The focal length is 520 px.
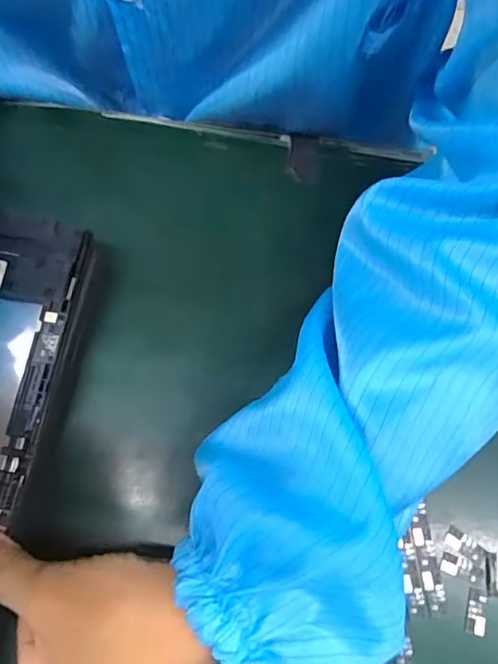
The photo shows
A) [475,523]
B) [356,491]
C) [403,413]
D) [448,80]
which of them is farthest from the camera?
[475,523]

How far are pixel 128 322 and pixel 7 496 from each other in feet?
0.360

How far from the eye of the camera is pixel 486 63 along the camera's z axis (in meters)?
0.205

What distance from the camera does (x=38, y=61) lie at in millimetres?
308

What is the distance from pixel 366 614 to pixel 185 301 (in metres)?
0.183

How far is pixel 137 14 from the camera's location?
9.58 inches

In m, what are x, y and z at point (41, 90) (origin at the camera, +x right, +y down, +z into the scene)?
(-0.125, -0.144, 0.316)

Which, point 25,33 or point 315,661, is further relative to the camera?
point 25,33

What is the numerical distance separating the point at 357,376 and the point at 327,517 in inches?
2.16

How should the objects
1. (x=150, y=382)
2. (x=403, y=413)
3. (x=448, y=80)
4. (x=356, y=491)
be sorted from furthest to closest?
(x=150, y=382)
(x=448, y=80)
(x=403, y=413)
(x=356, y=491)

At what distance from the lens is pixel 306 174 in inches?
11.95

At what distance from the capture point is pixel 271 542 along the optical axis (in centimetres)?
16.3

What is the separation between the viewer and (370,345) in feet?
0.667

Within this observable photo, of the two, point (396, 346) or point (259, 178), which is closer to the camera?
point (396, 346)

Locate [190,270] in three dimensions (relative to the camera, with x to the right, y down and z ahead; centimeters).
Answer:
(-3.4, -3.5, 29.7)

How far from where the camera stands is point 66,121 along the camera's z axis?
1.043 feet

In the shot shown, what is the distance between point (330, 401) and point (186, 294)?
0.131 m

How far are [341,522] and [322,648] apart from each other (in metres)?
0.049

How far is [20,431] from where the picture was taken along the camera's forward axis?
0.234 metres

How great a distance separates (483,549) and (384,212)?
16.4 cm

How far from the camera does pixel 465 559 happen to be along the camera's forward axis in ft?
0.793

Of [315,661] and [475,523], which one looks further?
[475,523]

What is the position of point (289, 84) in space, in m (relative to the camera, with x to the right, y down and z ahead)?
(0.020, -0.120, 0.259)
